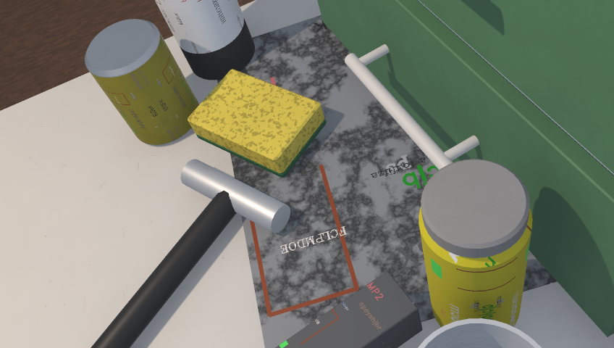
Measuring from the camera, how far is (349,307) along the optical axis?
0.44 meters

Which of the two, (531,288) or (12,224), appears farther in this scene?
(12,224)

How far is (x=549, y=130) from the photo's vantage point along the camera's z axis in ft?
1.16

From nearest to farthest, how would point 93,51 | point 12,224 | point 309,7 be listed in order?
point 93,51
point 12,224
point 309,7

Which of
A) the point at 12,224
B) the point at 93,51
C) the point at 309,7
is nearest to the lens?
the point at 93,51

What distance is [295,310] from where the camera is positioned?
49.5 centimetres

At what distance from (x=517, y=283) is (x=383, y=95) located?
178mm

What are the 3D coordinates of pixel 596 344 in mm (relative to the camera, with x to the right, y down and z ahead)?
(203, 120, 432)

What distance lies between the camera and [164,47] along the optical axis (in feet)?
1.88

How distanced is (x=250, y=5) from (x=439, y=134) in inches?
12.96

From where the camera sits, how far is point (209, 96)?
2.011 feet

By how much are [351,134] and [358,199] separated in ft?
0.24

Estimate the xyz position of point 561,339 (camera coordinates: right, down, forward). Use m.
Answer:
(0.181, 0.118, 0.439)

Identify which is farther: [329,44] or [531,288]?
[329,44]

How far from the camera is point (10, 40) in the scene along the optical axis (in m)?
1.96

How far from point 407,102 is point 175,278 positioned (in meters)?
0.25

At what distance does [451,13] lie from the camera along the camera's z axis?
376mm

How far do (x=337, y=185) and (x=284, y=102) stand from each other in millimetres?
97

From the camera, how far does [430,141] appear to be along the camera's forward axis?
44.6 centimetres

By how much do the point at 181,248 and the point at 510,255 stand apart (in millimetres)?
286

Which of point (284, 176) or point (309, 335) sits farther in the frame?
point (284, 176)

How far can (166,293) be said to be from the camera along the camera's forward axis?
512 mm

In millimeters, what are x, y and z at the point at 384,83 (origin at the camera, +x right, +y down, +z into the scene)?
(72, -84, 570)
